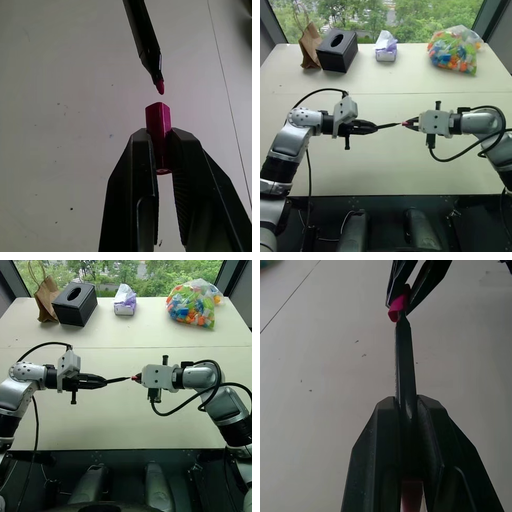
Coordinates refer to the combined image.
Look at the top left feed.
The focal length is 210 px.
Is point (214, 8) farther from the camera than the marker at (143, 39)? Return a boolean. true
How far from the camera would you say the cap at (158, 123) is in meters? 0.097
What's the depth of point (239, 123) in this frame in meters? 0.290
